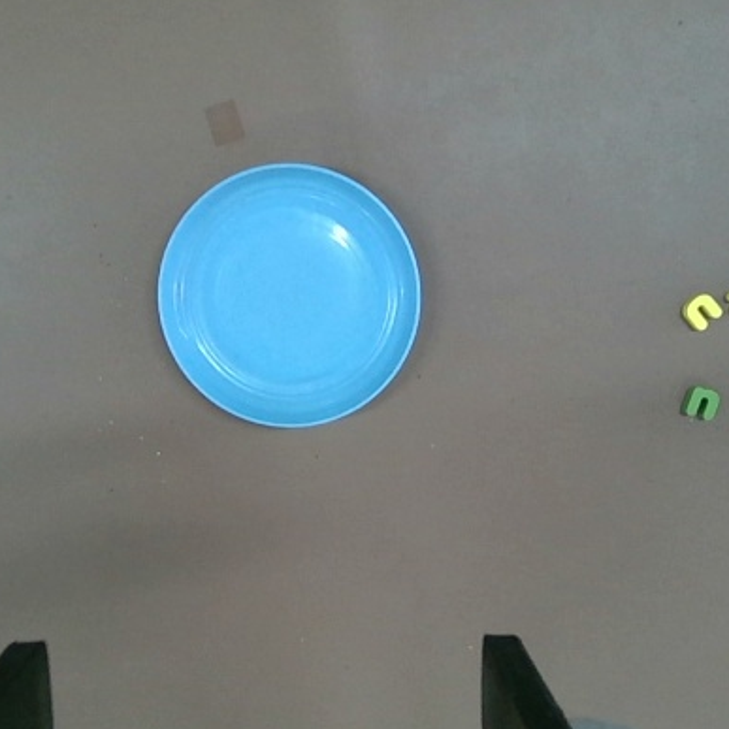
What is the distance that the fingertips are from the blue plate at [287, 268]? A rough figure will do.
42 cm
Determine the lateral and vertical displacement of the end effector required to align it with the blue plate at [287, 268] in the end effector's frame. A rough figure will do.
left by 1 cm / up by 11 cm
